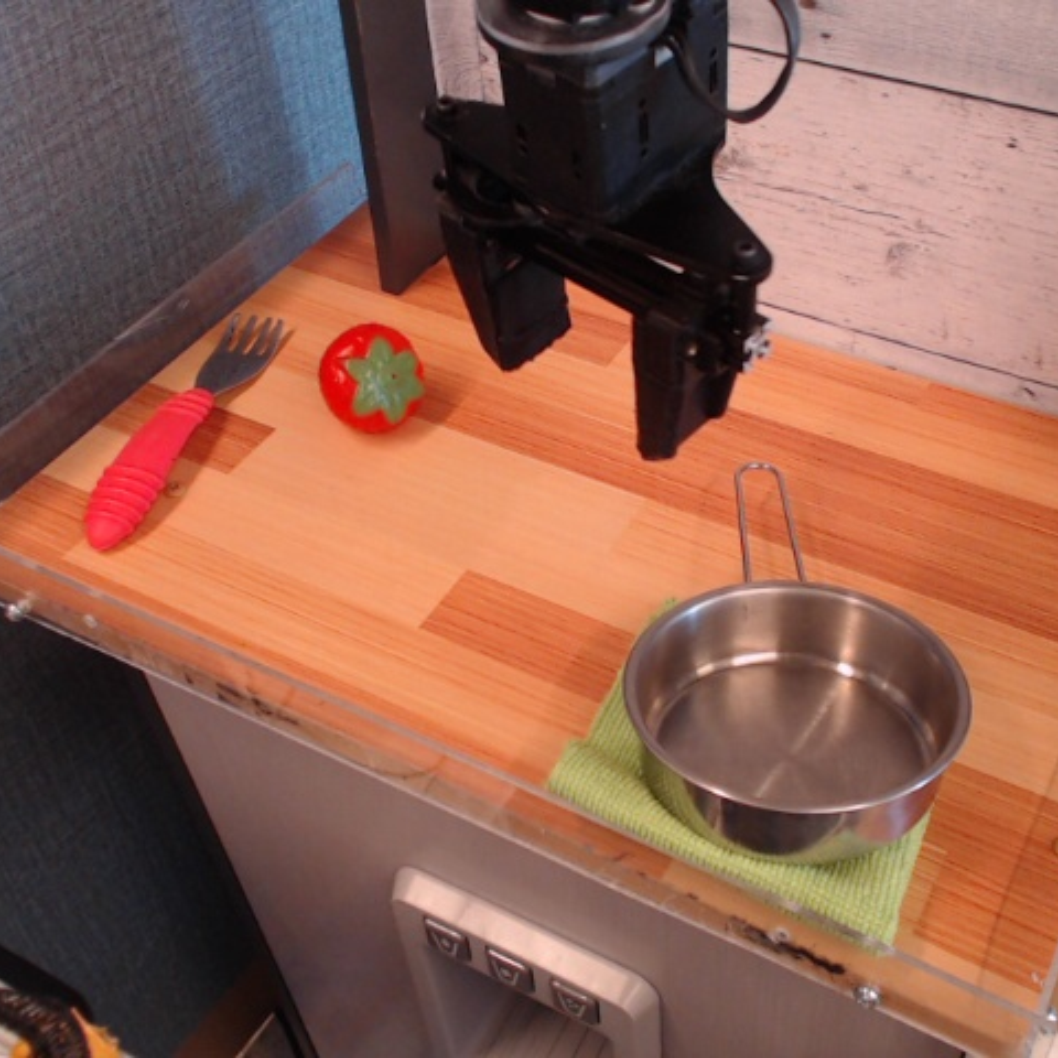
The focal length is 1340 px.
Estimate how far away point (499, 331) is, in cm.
35.1
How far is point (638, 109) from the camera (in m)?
0.285
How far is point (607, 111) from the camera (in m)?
0.277
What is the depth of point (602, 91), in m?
0.273
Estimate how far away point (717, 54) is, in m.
0.297
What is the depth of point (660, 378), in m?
0.309
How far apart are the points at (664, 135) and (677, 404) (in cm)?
6.0
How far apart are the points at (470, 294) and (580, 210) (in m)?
0.058
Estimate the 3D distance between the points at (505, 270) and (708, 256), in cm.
7.4
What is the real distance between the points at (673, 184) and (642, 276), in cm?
2.2
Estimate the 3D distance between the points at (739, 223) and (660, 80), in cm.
3.5
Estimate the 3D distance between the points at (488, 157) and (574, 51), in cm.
5.8
